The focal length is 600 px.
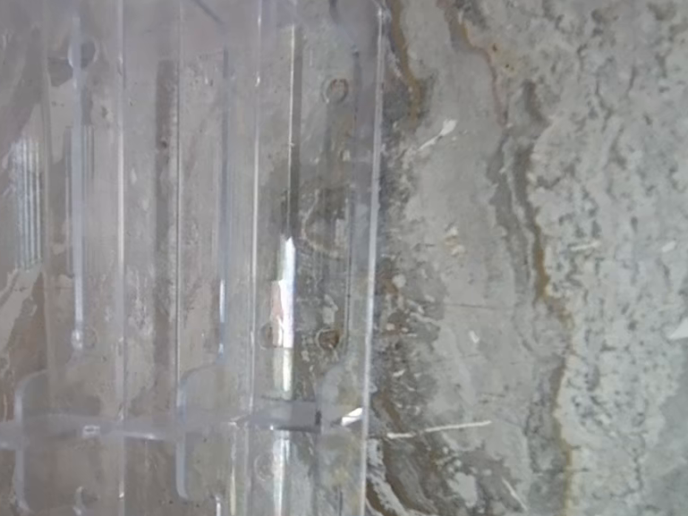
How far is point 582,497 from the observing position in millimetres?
153

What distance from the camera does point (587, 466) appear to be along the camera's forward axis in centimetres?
15.3

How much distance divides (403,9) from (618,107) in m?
0.06

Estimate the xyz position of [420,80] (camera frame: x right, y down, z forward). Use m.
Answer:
(0.017, -0.040, 0.168)

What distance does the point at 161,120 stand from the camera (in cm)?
18.2

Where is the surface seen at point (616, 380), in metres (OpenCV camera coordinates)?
(0.062, 0.029, 0.154)

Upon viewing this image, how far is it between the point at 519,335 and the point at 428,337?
21 millimetres

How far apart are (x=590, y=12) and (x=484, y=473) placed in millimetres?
104

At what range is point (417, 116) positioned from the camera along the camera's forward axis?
0.550 ft

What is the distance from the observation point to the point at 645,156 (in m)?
0.16

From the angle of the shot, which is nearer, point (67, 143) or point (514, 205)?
point (514, 205)

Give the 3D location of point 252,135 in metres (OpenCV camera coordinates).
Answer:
(-0.028, -0.031, 0.176)

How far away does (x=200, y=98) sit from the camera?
7.09 inches

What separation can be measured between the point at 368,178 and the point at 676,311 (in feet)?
0.25

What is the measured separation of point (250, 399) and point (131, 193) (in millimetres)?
70

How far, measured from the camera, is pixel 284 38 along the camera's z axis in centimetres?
17.6

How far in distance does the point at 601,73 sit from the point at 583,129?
0.01m

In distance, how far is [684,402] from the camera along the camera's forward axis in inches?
5.93

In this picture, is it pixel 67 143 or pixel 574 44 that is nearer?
pixel 574 44

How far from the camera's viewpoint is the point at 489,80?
16.5cm

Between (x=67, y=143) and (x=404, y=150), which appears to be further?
(x=67, y=143)
